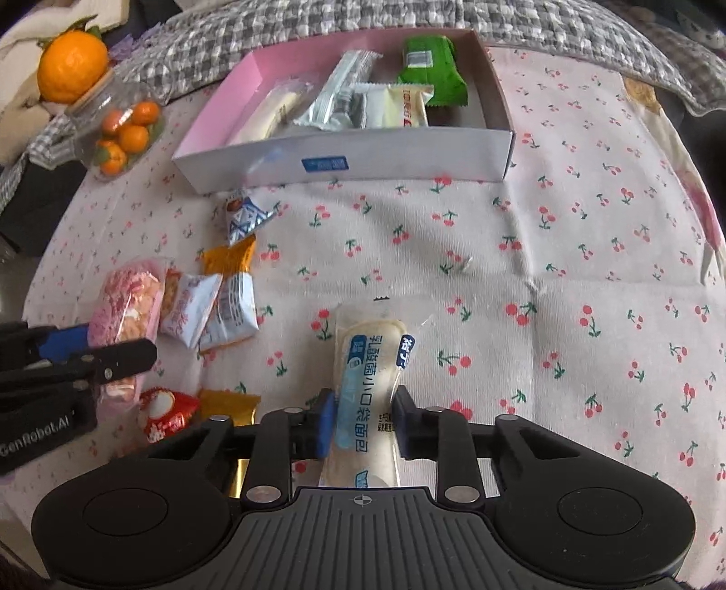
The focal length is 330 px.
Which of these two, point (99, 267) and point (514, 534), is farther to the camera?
point (99, 267)

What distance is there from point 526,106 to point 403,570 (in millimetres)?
333

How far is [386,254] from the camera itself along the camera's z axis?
0.661 feet

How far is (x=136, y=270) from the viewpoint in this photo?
0.16m

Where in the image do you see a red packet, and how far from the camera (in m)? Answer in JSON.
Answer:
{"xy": [166, 410], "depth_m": 0.164}

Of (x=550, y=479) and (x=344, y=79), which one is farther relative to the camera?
(x=344, y=79)

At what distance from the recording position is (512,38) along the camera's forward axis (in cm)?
25.0

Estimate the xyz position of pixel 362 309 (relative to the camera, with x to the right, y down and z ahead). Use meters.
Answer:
(-0.001, -0.002, 0.185)

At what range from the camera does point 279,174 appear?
0.23 m

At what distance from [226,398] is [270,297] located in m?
0.07

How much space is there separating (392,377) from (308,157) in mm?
161

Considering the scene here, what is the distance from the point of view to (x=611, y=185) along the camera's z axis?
19.5cm

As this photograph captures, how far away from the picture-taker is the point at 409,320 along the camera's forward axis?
18.2cm

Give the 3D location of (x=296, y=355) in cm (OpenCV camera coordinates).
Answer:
(-3.7, 2.3, 18.5)

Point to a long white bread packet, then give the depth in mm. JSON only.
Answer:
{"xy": [370, 386], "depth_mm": 132}

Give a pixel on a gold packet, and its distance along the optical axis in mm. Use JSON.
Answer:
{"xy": [228, 401], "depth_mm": 174}

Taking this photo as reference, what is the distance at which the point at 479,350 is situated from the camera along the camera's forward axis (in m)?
0.17

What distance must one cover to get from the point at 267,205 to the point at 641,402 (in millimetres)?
273

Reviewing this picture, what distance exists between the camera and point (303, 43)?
276 mm
